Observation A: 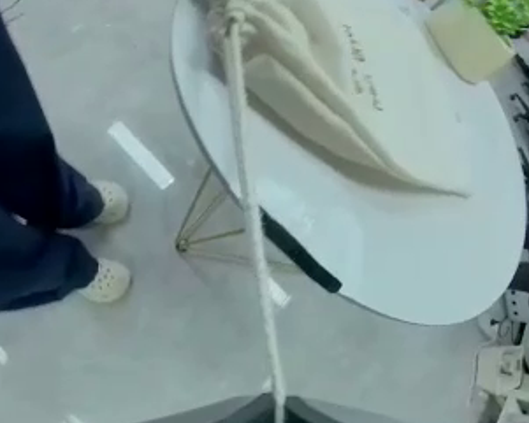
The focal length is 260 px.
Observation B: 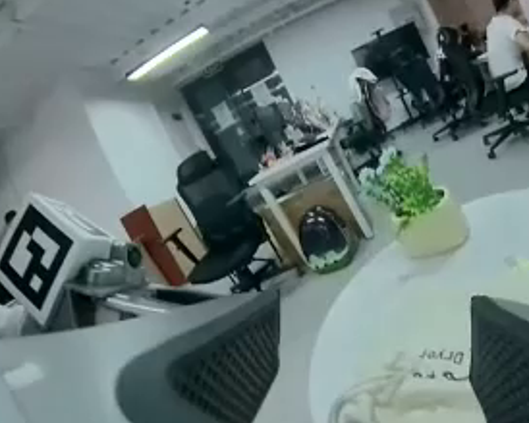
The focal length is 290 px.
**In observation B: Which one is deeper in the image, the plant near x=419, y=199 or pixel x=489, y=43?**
pixel x=489, y=43

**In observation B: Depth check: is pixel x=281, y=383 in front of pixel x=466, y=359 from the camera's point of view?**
nope

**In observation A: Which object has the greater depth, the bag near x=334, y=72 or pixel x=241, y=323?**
pixel x=241, y=323

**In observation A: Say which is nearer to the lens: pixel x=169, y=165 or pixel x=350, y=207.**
pixel x=350, y=207

